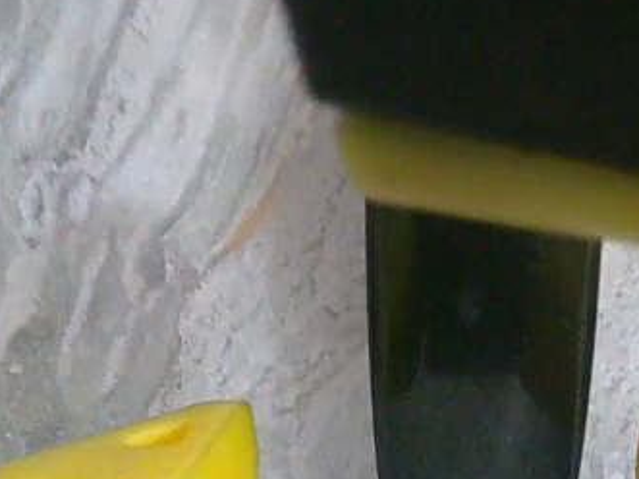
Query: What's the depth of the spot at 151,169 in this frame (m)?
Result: 0.160 m
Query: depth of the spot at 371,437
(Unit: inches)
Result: 6.5 in
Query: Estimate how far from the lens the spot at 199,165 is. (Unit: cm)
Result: 15.8 cm
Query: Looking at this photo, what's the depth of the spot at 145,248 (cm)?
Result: 16.3 cm
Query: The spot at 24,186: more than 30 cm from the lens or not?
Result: no
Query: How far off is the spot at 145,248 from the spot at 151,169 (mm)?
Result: 16 mm
